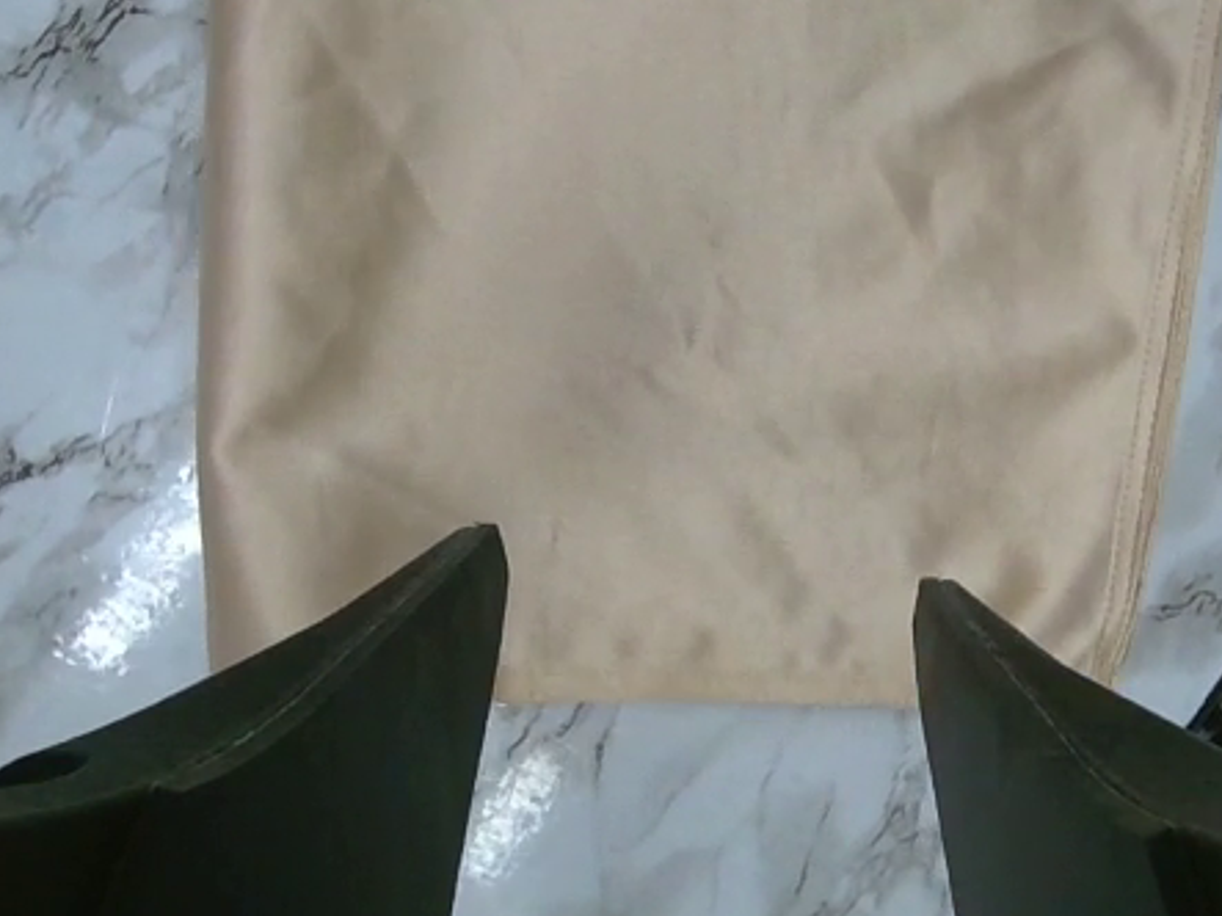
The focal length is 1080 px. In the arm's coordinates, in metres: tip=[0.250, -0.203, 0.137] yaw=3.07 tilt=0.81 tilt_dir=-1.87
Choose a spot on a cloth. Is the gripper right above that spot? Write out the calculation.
Cloth: pixel (713, 166)
Spot straight below the gripper: (609, 501)
Error right in the picture ~ 0.025 m
Error up in the picture ~ 0.081 m
Picture right, in the arm's axes = (cos(yaw), sin(yaw)) = (cos(3.07), sin(3.07)) = (-0.997, 0.072)
Picture up, in the arm's axes = (-sin(yaw), cos(yaw)) = (-0.072, -0.997)
Move = error right * picture right + error up * picture up = 0.025 * (-0.997, 0.072) + 0.081 * (-0.072, -0.997) = (-0.031, -0.079) m
Goal = tip + move = (0.250, -0.203) + (-0.031, -0.079) = (0.219, -0.282) m
Distance to move = sqrt((-0.031)**2 + (-0.079)**2) = 0.085 m
Lined up (within 0.02 m)? 0.085 >= 0.02, so no
